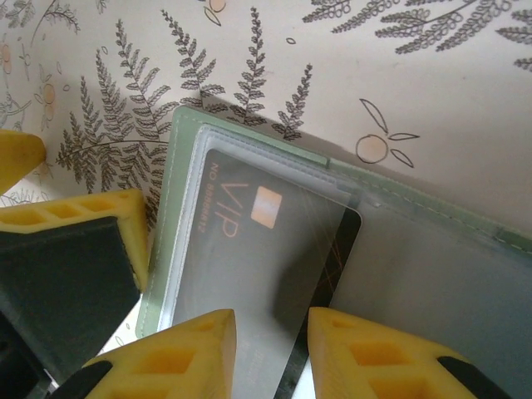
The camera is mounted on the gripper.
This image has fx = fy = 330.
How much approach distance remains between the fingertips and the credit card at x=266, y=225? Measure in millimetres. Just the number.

22

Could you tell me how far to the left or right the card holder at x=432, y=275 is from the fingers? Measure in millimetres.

40 right

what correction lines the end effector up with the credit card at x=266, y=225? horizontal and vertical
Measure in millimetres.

2 left, 20 up

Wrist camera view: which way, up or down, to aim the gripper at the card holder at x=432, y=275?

up

